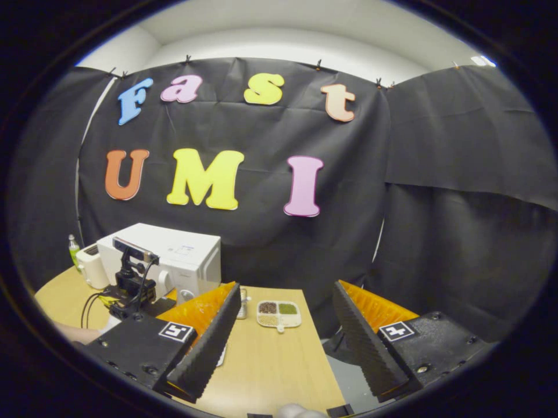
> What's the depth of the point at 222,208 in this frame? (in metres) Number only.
0.816
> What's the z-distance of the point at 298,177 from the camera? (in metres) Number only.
0.830
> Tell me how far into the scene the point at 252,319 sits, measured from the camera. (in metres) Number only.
0.520
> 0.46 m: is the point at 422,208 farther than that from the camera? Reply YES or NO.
YES
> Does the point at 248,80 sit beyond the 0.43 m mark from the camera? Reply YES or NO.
YES
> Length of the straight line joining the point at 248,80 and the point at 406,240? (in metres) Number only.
1.194
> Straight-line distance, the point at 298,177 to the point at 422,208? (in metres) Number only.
0.594
